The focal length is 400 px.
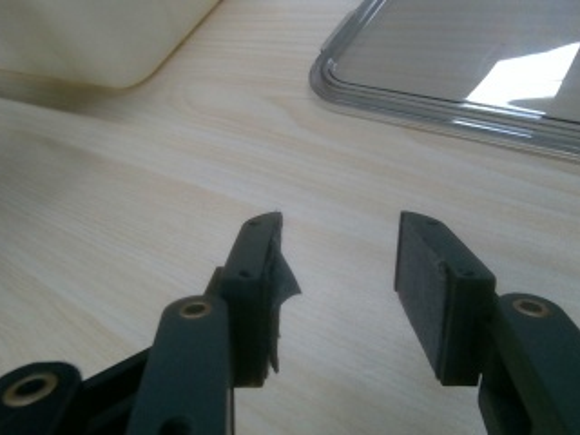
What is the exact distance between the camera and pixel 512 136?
16.8cm

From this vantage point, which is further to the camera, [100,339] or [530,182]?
[100,339]

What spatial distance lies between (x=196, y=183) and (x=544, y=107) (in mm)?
172

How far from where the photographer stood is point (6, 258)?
227mm

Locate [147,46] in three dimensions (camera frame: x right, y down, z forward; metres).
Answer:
(-0.098, -0.119, 0.276)

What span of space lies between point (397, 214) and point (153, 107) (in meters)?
0.184

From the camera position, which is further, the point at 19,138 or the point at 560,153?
the point at 19,138

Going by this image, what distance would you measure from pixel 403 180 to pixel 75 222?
181mm

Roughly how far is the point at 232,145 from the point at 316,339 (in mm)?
121

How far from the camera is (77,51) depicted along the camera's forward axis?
0.266 meters

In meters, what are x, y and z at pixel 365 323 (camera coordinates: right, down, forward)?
(0.028, 0.040, 0.146)

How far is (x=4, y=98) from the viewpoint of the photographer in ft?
1.114

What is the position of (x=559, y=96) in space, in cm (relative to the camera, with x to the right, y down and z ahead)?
(12.0, -5.4, 17.0)

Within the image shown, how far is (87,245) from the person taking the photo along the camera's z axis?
21.3cm

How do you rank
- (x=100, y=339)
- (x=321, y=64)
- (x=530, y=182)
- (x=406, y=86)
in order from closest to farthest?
1. (x=530, y=182)
2. (x=100, y=339)
3. (x=406, y=86)
4. (x=321, y=64)

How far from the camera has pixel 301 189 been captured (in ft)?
0.624

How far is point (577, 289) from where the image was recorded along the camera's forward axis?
130 millimetres

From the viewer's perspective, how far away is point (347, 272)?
6.27 inches

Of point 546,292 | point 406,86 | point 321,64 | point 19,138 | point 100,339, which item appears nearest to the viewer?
point 546,292

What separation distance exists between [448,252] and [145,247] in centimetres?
16.1

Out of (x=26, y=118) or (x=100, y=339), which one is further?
(x=26, y=118)

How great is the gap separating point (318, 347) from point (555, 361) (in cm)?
10.2

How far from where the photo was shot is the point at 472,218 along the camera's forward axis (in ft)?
0.510
